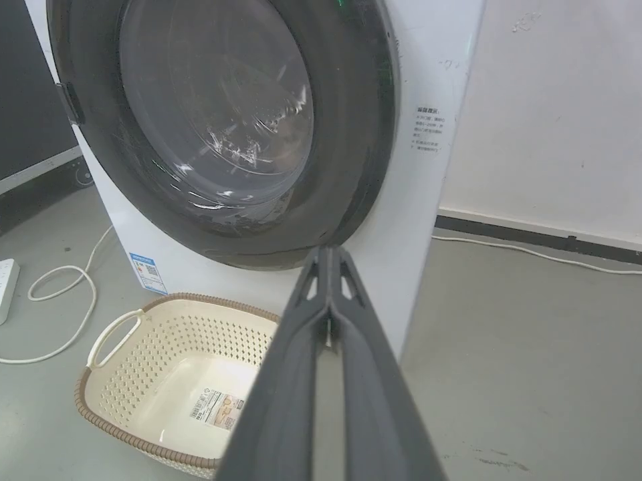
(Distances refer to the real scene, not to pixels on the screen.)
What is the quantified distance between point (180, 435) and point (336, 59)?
60.7cm

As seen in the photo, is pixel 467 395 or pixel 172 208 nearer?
pixel 172 208

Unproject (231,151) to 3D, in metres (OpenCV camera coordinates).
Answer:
(-0.141, -0.140, 0.514)

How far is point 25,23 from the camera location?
90.5 centimetres

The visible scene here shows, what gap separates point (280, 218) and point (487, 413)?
1.658ft

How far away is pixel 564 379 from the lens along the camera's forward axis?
61.9 centimetres

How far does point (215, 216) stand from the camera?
0.501 metres

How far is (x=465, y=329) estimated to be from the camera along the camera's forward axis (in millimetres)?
722

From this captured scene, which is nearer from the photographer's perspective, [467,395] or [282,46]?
[282,46]

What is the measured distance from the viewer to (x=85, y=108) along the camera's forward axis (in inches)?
18.62

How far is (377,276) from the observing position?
1.627 ft

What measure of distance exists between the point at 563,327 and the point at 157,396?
33.68 inches

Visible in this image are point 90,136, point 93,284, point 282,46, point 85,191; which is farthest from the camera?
point 85,191

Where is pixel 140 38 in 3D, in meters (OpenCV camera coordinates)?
(-0.248, -0.278, 0.437)

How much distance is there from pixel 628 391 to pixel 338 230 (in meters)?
0.664

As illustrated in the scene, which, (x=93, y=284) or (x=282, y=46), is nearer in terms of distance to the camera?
(x=282, y=46)

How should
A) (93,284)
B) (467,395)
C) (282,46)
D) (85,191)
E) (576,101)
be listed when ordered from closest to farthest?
1. (282,46)
2. (467,395)
3. (576,101)
4. (93,284)
5. (85,191)

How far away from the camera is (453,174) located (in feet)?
2.978

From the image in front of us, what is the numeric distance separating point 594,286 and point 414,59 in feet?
2.734

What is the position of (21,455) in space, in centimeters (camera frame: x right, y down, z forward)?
(-50.1, 36.1, 51.6)

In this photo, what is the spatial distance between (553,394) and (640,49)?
0.715m

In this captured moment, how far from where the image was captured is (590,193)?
80.7 cm

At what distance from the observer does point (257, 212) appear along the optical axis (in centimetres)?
47.3
